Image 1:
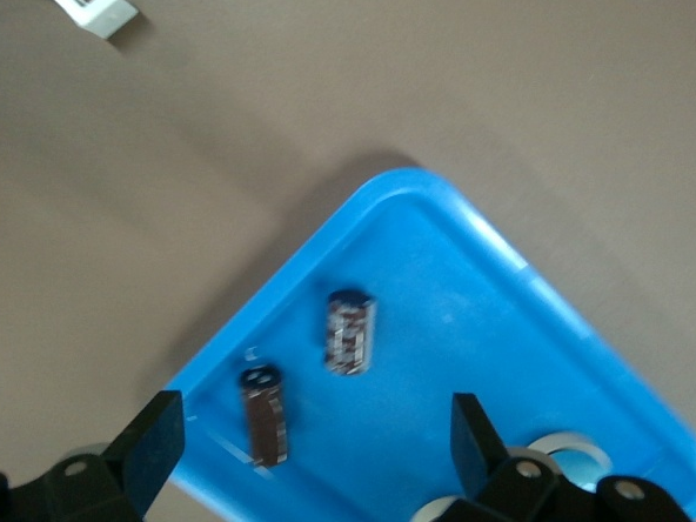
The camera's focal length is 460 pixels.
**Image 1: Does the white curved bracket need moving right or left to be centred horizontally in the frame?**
Right.

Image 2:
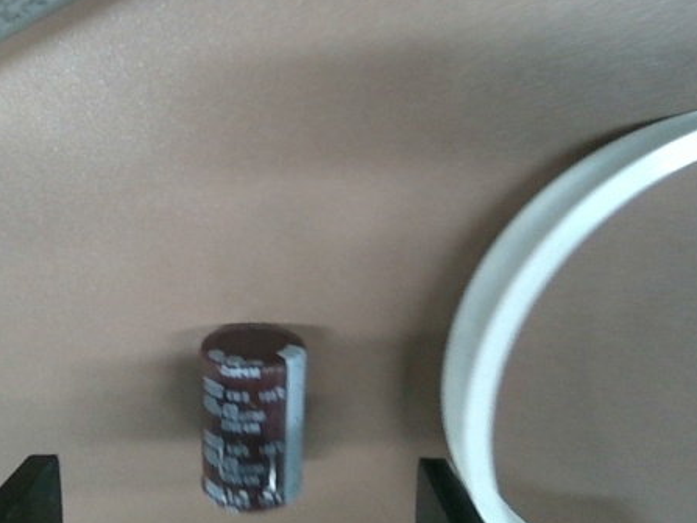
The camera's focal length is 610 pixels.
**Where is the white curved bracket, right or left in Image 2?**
Right.

